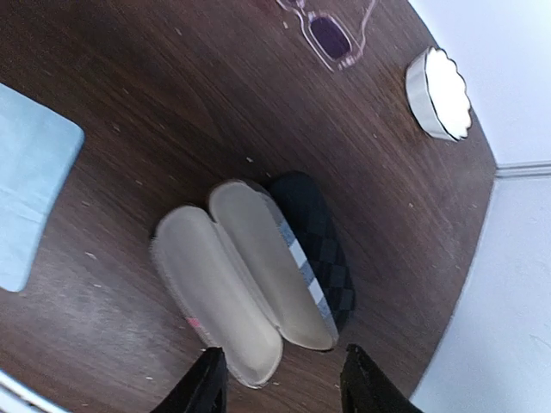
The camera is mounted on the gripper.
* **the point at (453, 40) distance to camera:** 42cm
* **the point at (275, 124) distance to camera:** 26cm
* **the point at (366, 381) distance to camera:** 7cm
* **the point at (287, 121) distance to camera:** 26cm
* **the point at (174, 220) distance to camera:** 21cm
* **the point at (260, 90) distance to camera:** 25cm
